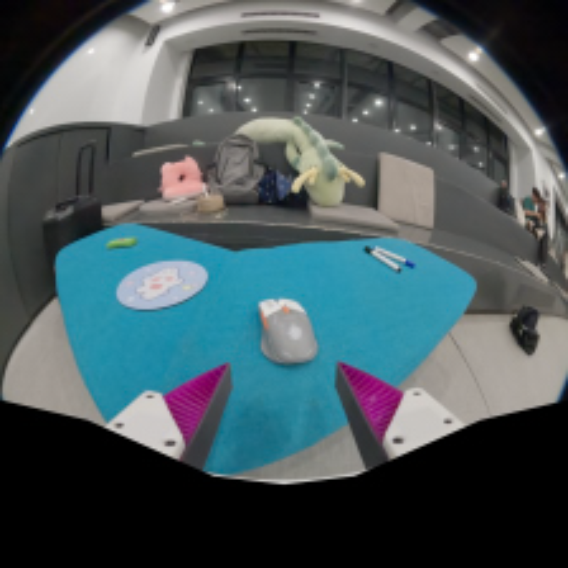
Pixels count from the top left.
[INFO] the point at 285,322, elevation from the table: 0.04 m
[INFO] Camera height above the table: 0.21 m
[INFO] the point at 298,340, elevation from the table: 0.03 m
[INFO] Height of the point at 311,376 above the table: 0.00 m
